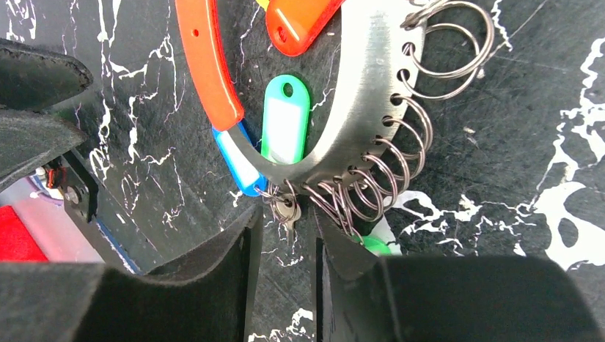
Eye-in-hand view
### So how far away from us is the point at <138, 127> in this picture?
8.5 inches

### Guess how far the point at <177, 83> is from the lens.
7.0 inches

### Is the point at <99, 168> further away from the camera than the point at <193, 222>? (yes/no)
Yes

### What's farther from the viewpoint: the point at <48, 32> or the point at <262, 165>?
The point at <48, 32>

